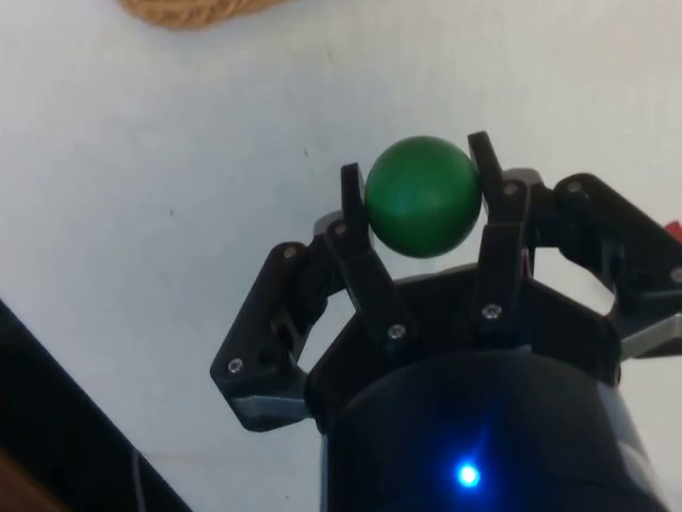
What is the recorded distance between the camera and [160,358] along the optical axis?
1.920 feet

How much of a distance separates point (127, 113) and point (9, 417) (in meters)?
0.746

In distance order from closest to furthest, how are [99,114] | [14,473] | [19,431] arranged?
[99,114], [14,473], [19,431]

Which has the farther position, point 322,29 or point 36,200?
point 36,200

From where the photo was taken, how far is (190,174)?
0.448 metres

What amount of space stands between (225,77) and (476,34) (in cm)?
15.2

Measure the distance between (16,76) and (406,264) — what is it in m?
0.288

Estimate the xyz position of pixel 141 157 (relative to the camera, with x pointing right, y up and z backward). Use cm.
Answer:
(-13.7, 7.5, -44.1)

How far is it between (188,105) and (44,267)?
0.198 metres

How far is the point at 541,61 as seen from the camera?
0.387 meters

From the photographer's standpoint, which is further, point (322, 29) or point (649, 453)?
point (649, 453)

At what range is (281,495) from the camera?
740 millimetres

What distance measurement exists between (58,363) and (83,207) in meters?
0.194

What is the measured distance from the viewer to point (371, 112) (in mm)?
412

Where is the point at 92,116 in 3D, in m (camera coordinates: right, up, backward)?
(-0.162, 0.097, -0.421)

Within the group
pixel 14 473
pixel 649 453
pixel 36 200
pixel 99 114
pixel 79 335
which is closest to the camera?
pixel 99 114

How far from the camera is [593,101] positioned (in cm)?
40.3

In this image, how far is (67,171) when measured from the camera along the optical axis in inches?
17.76

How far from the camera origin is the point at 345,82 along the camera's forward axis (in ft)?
1.309

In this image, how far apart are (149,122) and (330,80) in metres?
0.122

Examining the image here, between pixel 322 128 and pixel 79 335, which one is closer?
pixel 322 128

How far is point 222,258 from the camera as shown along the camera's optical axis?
19.68 inches

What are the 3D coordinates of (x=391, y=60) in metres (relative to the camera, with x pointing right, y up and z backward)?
(0.029, 0.124, -0.389)
